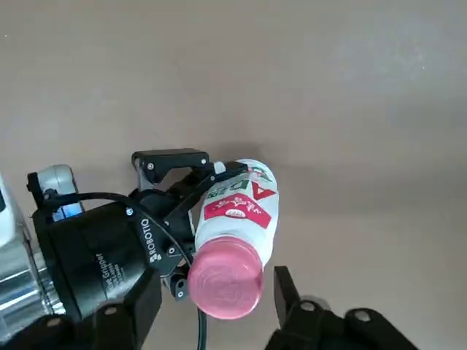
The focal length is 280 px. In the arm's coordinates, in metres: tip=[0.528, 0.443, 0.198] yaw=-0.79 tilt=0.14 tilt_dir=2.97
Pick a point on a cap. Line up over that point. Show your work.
Cap: at (224, 278)
Spot straight below the gripper: (219, 275)
Offset right in the picture: about 0.004 m
Offset up in the picture: about 0.004 m
Picture right, in the arm's axes = (cos(yaw), sin(yaw)) = (cos(-0.79), sin(-0.79)) = (0.704, -0.710)
Picture up, in the arm's axes = (-sin(yaw), cos(yaw)) = (0.710, 0.704)
Move = offset right * picture right + offset up * picture up = 0.004 * (0.704, -0.710) + 0.004 * (0.710, 0.704) = (0.006, 0.000) m
Target = tip + move = (0.528, 0.443) + (0.006, 0.000) = (0.534, 0.443) m
Distance to move = sqrt(0.006^2 + 0.000^2) = 0.006 m
Lined up before moving (within 0.02 m)? 0.006 < 0.02, so yes
